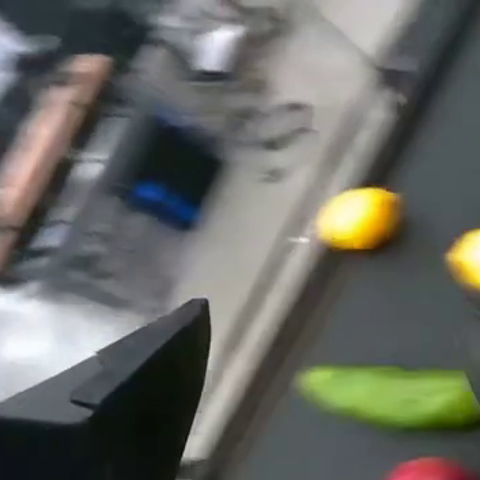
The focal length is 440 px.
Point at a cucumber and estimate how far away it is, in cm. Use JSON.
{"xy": [389, 399], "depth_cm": 33.4}
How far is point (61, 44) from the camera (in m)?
2.563
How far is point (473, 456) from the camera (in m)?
0.317
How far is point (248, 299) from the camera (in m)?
1.998
